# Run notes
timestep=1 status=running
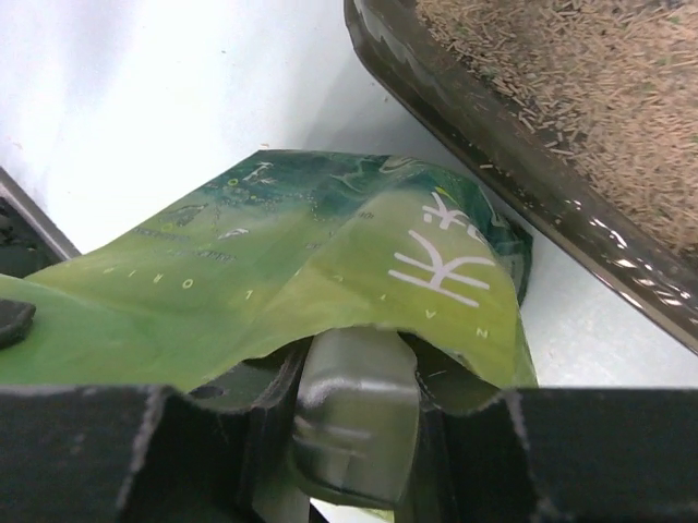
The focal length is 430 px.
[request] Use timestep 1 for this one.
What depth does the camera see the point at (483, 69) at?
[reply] I'd estimate 28.3 cm.
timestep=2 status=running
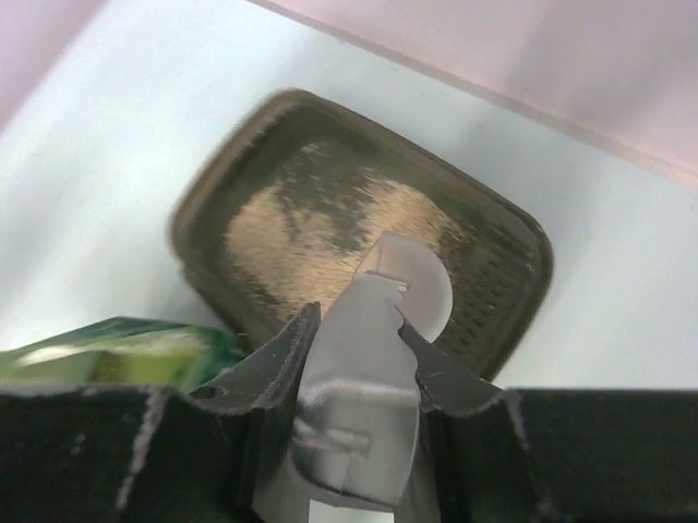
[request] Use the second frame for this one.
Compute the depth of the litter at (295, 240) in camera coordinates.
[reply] Roughly 51.1 cm from the viewpoint.
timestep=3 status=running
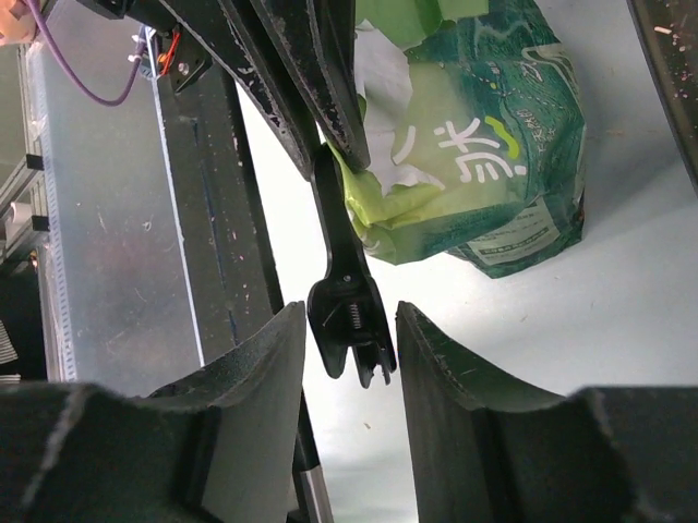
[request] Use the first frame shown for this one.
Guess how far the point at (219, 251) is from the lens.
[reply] Maybe 16.2 cm.
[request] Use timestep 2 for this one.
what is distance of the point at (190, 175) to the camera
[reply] 58.1 cm from the camera.
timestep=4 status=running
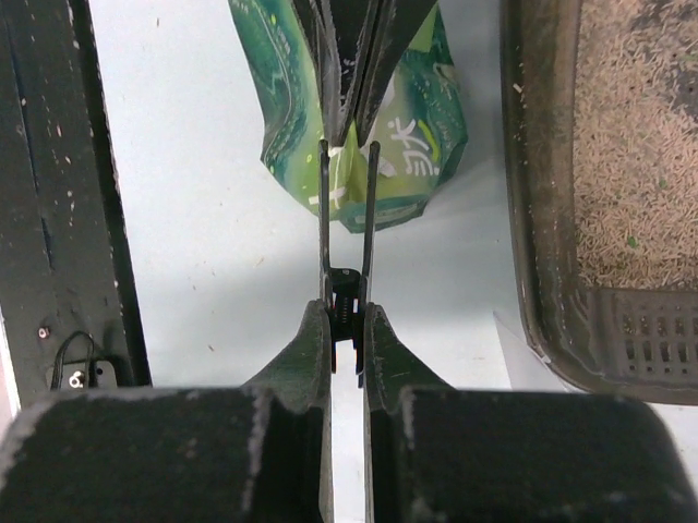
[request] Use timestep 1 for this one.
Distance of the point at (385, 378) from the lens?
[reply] The depth is 8.3 cm.
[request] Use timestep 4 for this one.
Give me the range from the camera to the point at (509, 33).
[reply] It's roughly 27.0 cm from the lens.
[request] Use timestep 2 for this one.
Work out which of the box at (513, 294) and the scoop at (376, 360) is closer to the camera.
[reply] The scoop is the nearer one.
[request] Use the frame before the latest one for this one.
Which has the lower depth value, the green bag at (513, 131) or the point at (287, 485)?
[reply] The closer one is the point at (287, 485).
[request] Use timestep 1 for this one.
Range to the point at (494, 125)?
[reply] Close to 20.1 cm.
